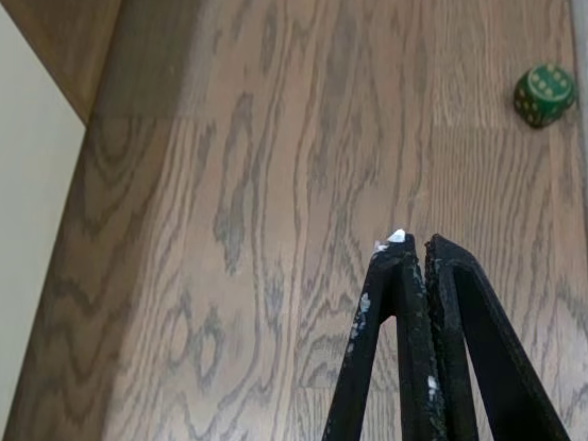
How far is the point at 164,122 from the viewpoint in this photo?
2.673 ft

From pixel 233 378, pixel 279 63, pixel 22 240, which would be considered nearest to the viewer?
pixel 22 240

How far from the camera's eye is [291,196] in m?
0.76

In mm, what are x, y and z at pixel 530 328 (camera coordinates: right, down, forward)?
(237, 108, 675)

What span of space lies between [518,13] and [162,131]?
0.44m

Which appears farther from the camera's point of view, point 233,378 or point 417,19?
point 417,19

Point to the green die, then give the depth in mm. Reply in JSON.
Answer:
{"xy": [543, 96], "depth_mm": 730}

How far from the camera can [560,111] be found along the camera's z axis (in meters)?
0.74

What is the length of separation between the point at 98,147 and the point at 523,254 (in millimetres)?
480

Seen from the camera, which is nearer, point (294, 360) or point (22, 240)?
point (22, 240)

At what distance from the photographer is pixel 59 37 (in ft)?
2.31

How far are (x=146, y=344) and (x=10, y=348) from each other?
0.17m

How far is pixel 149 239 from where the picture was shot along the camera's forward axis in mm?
758

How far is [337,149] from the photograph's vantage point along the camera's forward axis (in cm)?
78.0

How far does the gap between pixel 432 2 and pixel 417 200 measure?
26.1 centimetres

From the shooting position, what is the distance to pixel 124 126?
2.681ft

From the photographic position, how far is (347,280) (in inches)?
28.10

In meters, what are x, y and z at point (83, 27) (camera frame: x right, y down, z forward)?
(-0.198, -0.182, 0.706)
